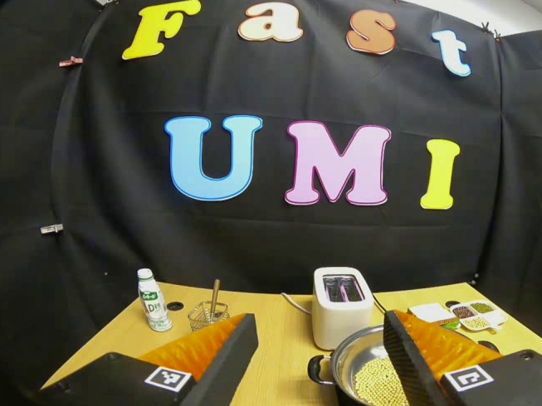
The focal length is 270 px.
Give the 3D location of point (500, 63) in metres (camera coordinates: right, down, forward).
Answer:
(1.162, -0.853, 0.805)

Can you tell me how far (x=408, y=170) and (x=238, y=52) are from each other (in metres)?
0.821

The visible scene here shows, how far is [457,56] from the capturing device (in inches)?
32.60

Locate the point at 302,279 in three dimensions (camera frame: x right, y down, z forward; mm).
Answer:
(110, 326, 948)

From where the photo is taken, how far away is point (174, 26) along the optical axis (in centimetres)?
81.2

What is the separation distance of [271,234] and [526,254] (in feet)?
3.790

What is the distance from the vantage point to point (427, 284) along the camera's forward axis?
94.3 centimetres

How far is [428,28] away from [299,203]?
3.655ft

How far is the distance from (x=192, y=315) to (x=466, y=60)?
5.164 feet

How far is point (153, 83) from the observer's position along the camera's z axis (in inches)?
33.13

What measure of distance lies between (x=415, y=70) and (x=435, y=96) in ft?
0.492

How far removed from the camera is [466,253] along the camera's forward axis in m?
0.927

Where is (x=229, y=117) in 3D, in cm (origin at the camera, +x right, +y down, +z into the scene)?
(-15.2, -33.2, 86.7)

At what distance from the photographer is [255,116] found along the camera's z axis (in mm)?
869

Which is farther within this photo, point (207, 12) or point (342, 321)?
point (207, 12)

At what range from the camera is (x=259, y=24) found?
82.1 cm

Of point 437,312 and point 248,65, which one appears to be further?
point 248,65

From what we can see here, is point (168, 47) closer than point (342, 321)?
No

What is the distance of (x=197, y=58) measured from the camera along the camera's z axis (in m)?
0.836

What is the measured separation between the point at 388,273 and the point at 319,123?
703 millimetres

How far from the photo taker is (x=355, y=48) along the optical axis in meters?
0.841
